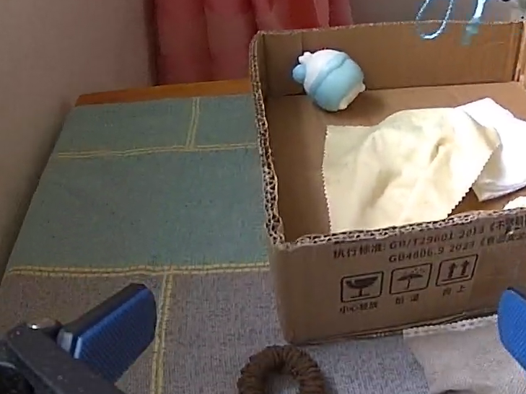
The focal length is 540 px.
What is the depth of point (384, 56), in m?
0.454
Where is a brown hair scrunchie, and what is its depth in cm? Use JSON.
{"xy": [283, 390], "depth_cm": 25.1}
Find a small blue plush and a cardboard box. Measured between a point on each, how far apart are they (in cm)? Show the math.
Small blue plush: at (329, 77), depth ≈ 40.8 cm
Cardboard box: at (478, 256), depth ≈ 25.3 cm
Gap in the image plane ≈ 13.2 cm
Depth gap = 40.8 − 25.3 = 15.5 cm
Total distance = √(gap in the image plane² + depth gap²) = √(13.2² + 15.5²) = 20.4 cm
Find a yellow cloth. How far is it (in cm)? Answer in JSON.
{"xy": [390, 163], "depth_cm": 35.7}
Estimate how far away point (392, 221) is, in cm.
32.1
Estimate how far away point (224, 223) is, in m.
0.348
